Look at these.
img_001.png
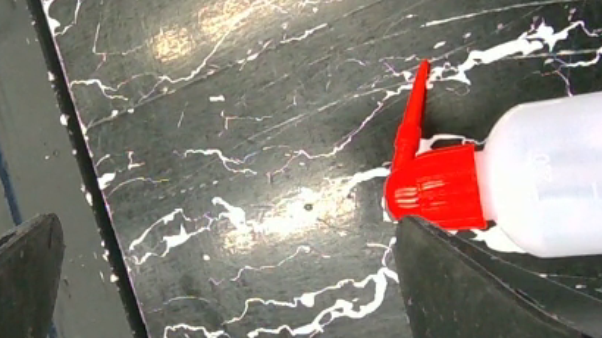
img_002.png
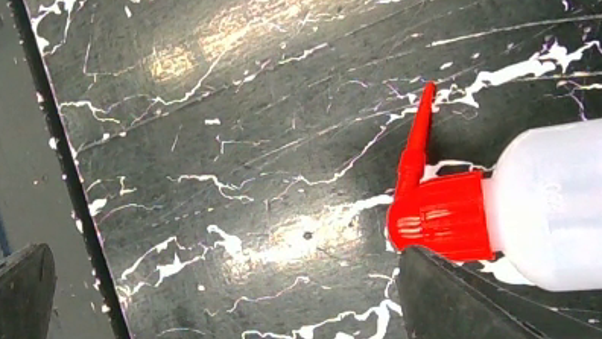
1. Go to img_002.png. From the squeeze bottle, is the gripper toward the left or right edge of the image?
Left.
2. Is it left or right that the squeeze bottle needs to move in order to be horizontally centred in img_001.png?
Left.
